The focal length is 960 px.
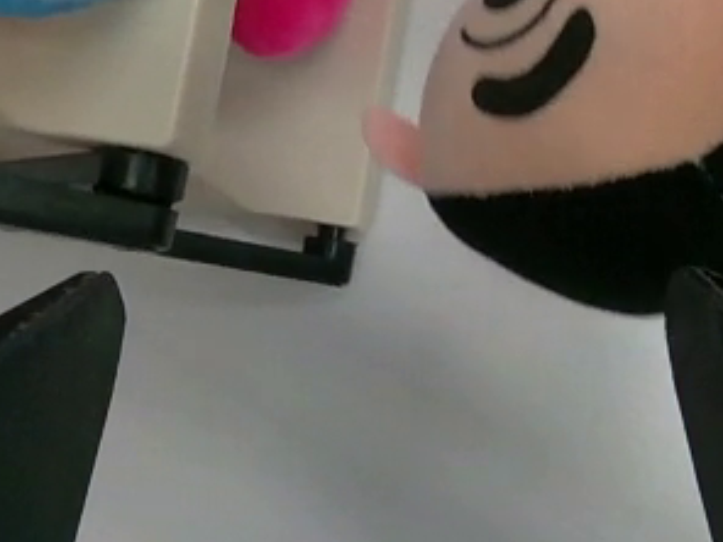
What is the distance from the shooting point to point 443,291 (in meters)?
0.468

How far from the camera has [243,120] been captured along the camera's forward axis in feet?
1.553

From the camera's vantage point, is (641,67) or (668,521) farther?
(668,521)

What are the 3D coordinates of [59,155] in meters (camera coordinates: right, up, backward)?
(-0.087, 0.034, -0.276)

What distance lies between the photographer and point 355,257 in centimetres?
47.9

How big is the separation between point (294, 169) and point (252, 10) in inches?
3.73

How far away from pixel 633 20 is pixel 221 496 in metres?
0.386

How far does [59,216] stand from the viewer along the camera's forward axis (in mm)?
255

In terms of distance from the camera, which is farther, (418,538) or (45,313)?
(418,538)

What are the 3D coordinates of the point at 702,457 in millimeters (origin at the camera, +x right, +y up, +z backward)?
(47, -26, -134)

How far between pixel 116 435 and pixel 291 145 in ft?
0.579

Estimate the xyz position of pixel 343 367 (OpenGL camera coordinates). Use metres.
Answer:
(-0.009, -0.047, -0.478)

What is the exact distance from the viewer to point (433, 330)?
468 millimetres

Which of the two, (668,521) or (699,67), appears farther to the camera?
(668,521)

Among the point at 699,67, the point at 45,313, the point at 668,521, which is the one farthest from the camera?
the point at 668,521

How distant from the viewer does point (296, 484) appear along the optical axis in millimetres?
479

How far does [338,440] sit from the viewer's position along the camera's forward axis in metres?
0.476

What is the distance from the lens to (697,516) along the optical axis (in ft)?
1.426

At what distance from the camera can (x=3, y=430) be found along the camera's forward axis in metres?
0.109

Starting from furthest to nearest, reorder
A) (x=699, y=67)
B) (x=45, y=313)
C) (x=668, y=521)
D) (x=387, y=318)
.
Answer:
1. (x=387, y=318)
2. (x=668, y=521)
3. (x=699, y=67)
4. (x=45, y=313)

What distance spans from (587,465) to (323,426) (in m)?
0.127

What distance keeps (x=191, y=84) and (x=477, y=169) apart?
0.363 feet

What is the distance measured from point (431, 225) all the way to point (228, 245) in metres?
0.100
